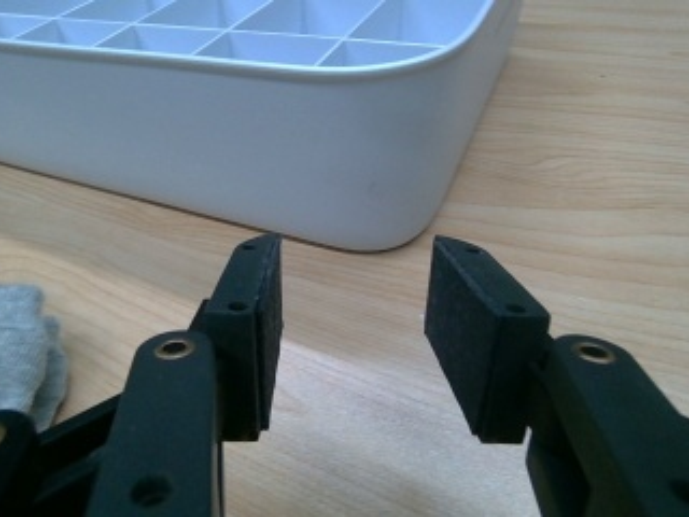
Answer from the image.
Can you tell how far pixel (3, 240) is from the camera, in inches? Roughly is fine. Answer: 8
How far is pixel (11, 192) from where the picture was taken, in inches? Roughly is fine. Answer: 9
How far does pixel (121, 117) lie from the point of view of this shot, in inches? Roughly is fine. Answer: 7
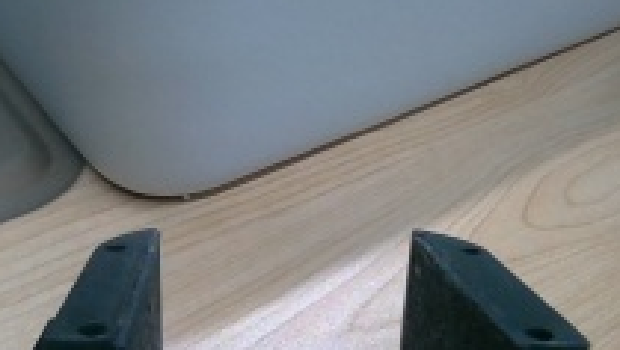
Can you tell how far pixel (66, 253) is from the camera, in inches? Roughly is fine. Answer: 7
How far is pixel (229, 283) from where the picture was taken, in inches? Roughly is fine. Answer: 7
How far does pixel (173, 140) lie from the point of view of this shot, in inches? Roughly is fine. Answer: 7
